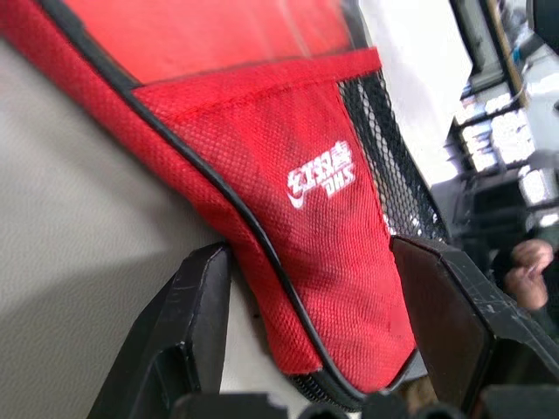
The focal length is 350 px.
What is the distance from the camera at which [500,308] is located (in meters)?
0.066

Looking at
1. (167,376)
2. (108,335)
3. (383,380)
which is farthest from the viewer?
(383,380)

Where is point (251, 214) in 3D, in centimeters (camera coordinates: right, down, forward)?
(-0.7, 0.1, 9.0)

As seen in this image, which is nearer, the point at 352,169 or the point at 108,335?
the point at 108,335

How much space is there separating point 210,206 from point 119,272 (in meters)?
0.029

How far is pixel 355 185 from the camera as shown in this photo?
13.9 cm

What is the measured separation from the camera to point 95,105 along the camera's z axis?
3.15 inches

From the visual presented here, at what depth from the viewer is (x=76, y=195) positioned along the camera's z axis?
8.3 centimetres

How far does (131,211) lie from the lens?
3.60 inches

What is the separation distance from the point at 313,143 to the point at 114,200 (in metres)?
0.067

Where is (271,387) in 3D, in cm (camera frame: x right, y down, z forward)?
(-0.2, 5.7, 11.0)

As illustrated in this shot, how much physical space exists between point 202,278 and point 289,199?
39mm

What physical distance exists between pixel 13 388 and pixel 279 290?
64mm

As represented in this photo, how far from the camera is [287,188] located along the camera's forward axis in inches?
4.18

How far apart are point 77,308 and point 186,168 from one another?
1.66 inches

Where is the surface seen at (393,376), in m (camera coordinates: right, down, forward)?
(0.045, 0.065, 0.134)

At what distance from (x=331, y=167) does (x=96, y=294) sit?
0.086 metres

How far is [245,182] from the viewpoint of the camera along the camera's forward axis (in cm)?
9.0

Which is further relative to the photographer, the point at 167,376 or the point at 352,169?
the point at 352,169

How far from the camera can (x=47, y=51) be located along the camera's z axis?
74mm

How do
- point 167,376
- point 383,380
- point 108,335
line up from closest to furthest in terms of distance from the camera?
point 167,376 → point 108,335 → point 383,380

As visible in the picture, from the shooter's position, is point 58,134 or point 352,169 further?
point 352,169

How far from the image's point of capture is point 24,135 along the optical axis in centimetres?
7.7
